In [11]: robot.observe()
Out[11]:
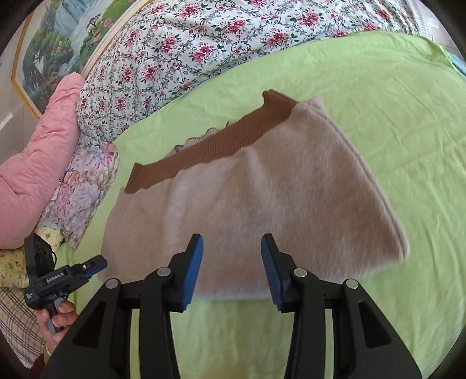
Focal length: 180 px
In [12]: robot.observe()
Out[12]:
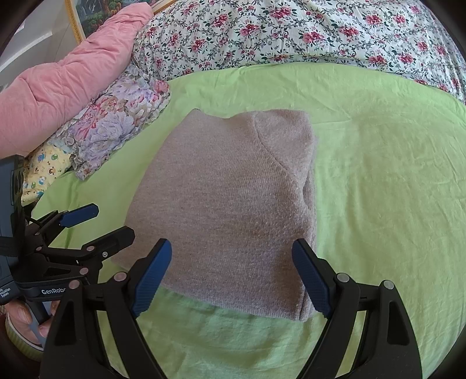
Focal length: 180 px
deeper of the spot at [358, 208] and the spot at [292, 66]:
The spot at [292, 66].
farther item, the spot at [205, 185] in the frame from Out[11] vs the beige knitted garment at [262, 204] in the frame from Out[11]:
The spot at [205, 185] in the frame from Out[11].
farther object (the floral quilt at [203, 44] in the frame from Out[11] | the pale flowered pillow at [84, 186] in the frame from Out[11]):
The pale flowered pillow.
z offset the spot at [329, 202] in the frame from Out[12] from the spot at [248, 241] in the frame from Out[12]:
4.1 centimetres.
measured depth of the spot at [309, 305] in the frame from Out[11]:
5.6 centimetres.
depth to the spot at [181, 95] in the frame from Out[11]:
44.7 centimetres.
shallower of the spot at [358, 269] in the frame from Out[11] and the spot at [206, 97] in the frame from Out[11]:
The spot at [358, 269] in the frame from Out[11].
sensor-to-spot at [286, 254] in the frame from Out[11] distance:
9.2 centimetres.
